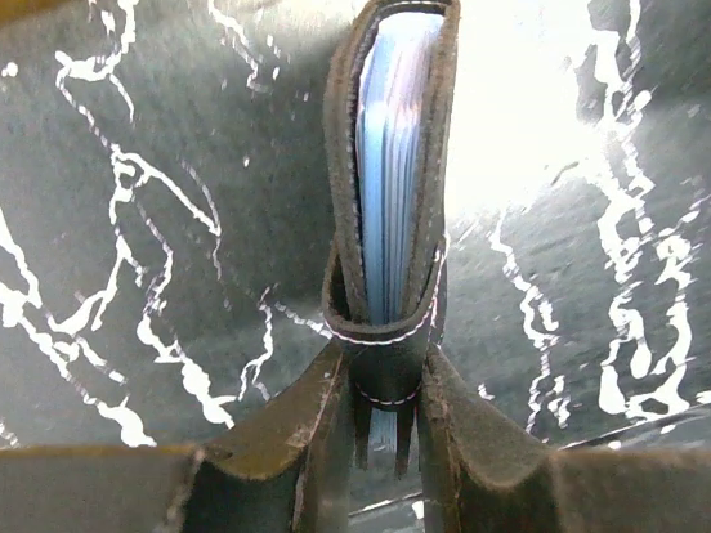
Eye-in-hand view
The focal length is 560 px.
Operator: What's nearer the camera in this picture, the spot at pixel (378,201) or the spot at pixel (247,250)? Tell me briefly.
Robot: The spot at pixel (378,201) is closest.
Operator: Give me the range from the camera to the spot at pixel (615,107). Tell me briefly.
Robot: 7.3 inches from the camera.
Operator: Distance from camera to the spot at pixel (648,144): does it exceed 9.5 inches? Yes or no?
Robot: No
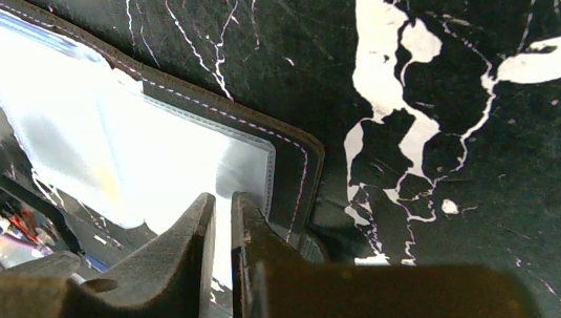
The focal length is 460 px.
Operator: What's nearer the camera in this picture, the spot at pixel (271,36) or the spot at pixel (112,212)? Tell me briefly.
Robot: The spot at pixel (271,36) is closest.
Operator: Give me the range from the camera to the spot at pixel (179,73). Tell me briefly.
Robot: 5.2 inches from the camera.
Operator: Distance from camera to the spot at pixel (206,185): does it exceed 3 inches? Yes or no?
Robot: Yes
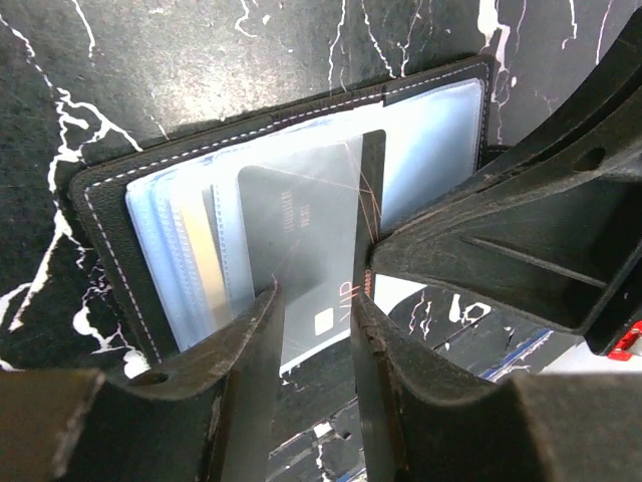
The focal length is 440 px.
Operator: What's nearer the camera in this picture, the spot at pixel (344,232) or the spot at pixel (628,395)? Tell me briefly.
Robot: The spot at pixel (628,395) is closest.
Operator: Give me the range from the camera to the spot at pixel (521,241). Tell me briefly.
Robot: 6.0 inches from the camera.
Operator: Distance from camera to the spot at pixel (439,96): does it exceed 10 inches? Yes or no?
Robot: No
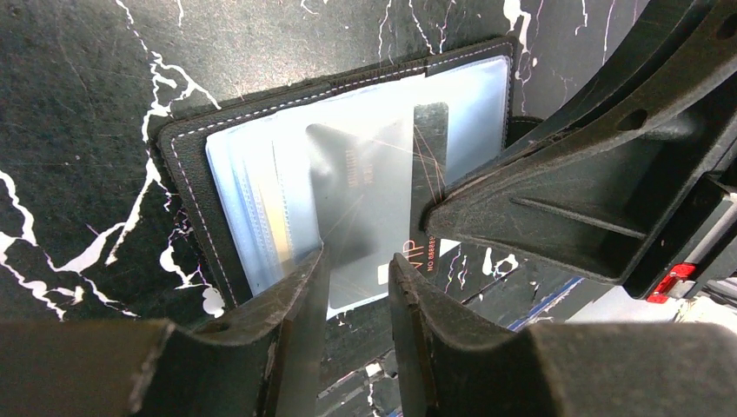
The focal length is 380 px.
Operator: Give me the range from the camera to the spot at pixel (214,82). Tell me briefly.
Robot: 4.5 inches from the camera.
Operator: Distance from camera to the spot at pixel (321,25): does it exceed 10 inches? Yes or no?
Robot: No
